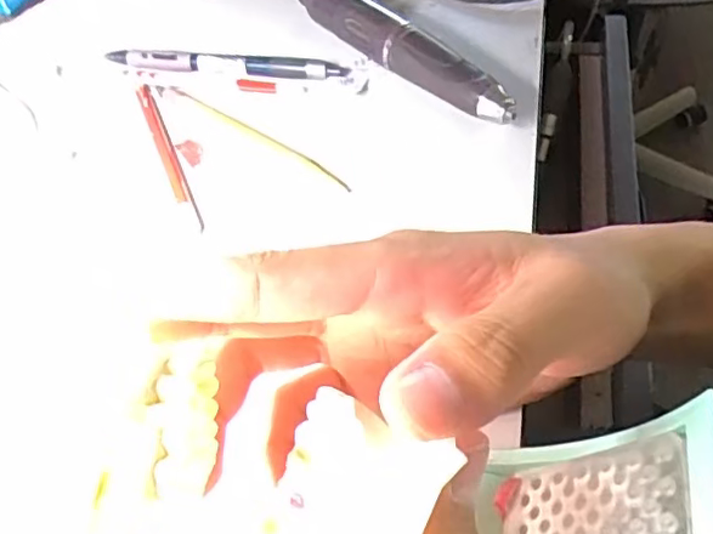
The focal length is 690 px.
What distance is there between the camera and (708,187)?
141.7cm

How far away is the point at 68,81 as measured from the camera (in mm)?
405

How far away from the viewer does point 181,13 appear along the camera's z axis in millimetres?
463

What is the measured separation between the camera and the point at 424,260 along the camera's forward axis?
0.579ft

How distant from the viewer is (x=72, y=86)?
40.3cm

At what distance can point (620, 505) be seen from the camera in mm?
177

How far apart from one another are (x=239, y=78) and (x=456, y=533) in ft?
0.96

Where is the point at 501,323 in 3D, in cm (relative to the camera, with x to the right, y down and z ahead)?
(3.2, 1.3, 15.3)

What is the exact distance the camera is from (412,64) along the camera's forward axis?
1.152 ft

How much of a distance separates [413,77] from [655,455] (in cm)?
23.7

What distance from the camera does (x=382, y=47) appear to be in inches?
14.29

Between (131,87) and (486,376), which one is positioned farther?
(131,87)

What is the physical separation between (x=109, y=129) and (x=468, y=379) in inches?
11.41

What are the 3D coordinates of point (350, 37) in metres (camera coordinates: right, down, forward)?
(-0.003, -0.128, 0.381)

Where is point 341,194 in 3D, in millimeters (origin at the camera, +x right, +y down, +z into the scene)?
(-7, -34, 322)

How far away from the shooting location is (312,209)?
12.70 inches

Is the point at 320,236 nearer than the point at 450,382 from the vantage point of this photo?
No

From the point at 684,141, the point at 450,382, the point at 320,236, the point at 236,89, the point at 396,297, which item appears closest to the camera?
the point at 450,382

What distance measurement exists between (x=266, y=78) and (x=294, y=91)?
19mm

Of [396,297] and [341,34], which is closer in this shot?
[396,297]

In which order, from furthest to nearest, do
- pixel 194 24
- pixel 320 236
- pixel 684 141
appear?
1. pixel 684 141
2. pixel 194 24
3. pixel 320 236

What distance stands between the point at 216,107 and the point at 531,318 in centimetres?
26.7

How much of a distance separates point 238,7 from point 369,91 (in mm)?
154
